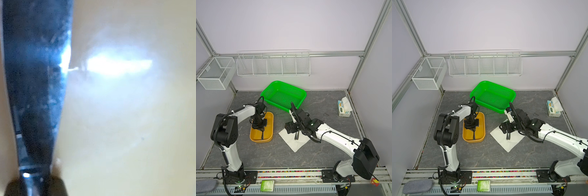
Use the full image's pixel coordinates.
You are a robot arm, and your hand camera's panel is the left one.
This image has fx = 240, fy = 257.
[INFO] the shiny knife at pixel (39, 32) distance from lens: 5.7 cm
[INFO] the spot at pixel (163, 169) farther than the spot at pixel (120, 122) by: 2.4 cm
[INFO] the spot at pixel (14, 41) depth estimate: 5.7 cm
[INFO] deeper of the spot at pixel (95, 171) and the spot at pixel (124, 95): the spot at pixel (95, 171)
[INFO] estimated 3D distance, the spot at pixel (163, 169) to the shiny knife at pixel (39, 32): 7.8 cm
